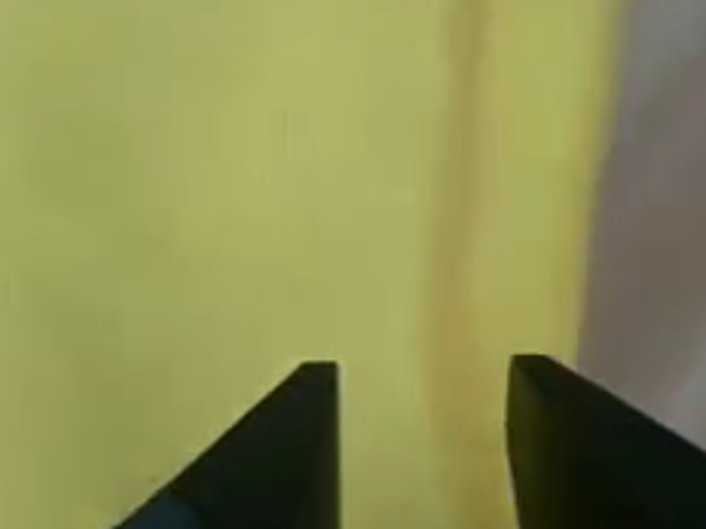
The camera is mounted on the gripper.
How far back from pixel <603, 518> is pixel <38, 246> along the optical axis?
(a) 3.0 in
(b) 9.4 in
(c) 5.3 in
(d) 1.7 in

(a) 3.0 in

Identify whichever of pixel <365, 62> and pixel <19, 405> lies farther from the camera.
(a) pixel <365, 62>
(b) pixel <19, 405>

(a) pixel <365, 62>

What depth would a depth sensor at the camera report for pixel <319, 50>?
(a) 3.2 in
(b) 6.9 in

(b) 6.9 in

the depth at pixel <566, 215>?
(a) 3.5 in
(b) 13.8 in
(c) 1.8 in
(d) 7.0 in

(d) 7.0 in

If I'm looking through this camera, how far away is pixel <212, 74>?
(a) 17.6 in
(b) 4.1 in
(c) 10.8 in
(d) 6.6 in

(d) 6.6 in

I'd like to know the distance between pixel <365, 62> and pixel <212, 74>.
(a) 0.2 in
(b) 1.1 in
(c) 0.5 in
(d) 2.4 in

(b) 1.1 in

